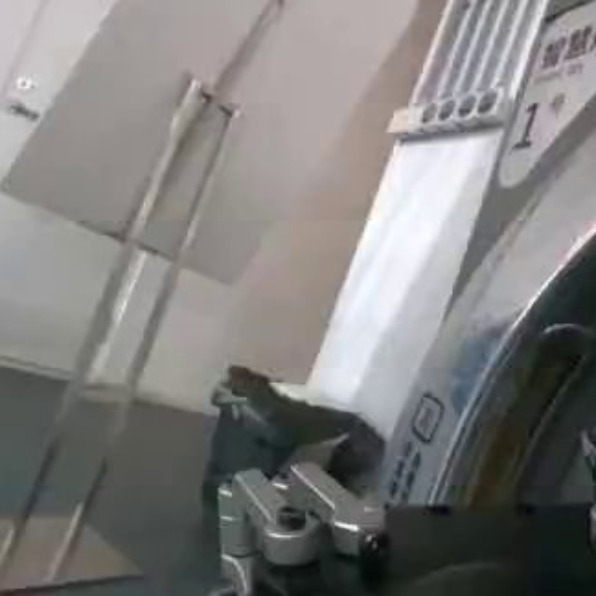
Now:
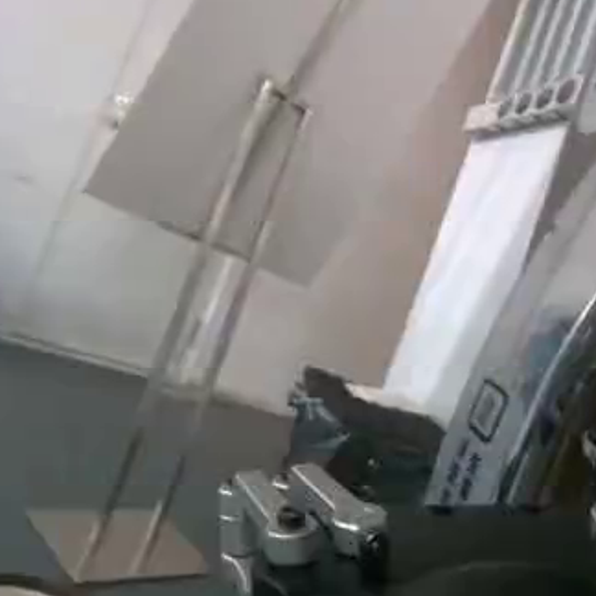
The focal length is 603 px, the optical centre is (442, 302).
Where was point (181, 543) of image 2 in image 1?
[100, 546]
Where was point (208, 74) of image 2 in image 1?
[134, 72]
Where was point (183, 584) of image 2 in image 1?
[105, 587]
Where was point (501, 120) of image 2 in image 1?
[425, 125]
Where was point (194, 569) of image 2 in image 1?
[117, 572]
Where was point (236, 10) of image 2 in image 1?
[163, 9]
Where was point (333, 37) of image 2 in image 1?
[262, 40]
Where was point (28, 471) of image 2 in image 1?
out of view
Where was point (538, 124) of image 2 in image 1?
[460, 131]
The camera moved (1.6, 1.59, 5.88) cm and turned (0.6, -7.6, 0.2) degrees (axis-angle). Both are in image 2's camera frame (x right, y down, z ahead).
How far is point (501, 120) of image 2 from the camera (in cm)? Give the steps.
In image 1: (425, 125)
Lens distortion: small
Corrected for the turn = (425, 125) rotated by (-0.6, 7.6, -0.2) degrees = (505, 131)
Parallax in y = 131 - 120 = 11 px
Pixels from centre = 131 - 302 = -171 px
Depth = (focal length * move down - pixels from centre * move ahead) / parallax = (603 * 1.59 - (-171) * 5.88) / 11 = (958.77 - (-1005.48)) / 11 = 1964.25 / 11 = 178.6 cm
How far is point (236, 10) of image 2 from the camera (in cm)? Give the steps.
In image 1: (163, 9)
Lens distortion: small
Corrected for the turn = (163, 9) rotated by (-0.6, 7.6, -0.2) degrees = (255, 32)
Parallax in y = 32 - 10 = 22 px
Pixels from centre = 32 - 302 = -270 px
Depth = (focal length * move down - pixels from centre * move ahead) / parallax = (603 * 1.59 - (-270) * 5.88) / 22 = (958.77 - (-1587.6)) / 22 = 2546.37 / 22 = 115.7 cm
